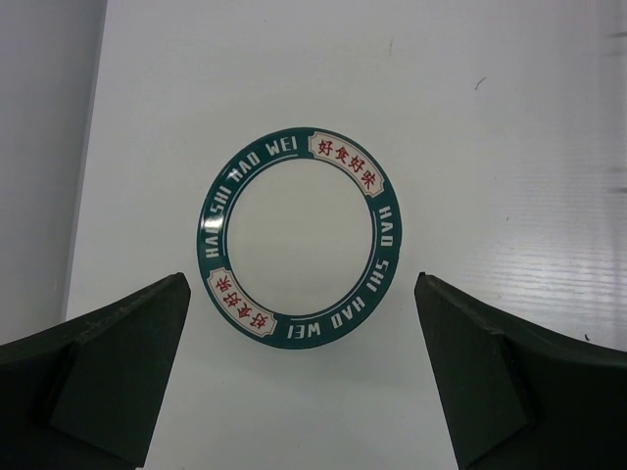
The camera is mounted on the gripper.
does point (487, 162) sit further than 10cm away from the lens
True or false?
true
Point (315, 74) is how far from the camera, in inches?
roughly 13.4in
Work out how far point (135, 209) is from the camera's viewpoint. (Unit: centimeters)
roughly 39.8cm
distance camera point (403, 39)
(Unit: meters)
roughly 0.317m
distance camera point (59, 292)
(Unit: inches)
roughly 20.5in
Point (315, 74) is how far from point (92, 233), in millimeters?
roughly 292mm
